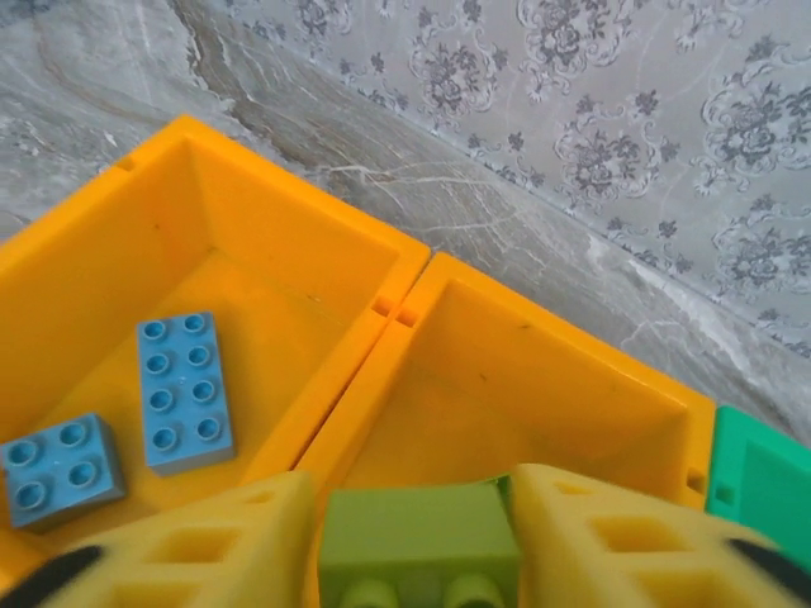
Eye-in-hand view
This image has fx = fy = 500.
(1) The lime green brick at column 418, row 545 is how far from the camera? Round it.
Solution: 8 centimeters
